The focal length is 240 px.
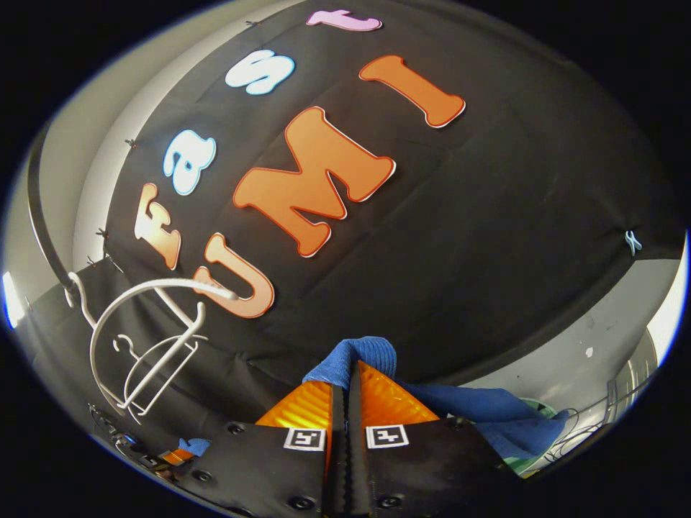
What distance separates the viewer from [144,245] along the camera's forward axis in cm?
72.7

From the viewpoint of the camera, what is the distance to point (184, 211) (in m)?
0.648

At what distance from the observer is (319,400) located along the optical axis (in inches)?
3.63

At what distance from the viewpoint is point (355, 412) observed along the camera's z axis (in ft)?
0.263

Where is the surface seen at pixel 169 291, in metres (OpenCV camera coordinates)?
(-0.731, 0.146, 0.746)

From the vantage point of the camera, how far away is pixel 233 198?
60.5cm

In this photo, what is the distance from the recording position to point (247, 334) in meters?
0.811

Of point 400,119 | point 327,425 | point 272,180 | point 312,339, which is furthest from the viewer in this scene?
point 312,339

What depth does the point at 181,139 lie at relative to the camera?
0.556m

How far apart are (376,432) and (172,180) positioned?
931 millimetres

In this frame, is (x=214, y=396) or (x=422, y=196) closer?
(x=422, y=196)

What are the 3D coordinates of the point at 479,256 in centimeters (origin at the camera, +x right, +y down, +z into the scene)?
(40.1, -1.1, 60.6)

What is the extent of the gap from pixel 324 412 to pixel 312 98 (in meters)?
0.702

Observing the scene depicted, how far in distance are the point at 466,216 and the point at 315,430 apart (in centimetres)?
63.3

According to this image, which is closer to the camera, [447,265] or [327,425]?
[327,425]

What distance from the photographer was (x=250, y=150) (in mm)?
550

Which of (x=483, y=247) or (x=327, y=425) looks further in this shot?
(x=483, y=247)

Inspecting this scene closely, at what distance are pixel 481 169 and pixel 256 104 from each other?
0.668 meters

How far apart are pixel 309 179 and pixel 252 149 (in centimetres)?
21.0

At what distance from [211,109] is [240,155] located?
267 millimetres

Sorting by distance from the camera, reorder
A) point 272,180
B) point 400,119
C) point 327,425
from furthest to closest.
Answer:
point 272,180, point 400,119, point 327,425

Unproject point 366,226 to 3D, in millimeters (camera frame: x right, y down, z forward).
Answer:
(54, -95, 598)

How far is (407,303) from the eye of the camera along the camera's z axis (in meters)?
0.694
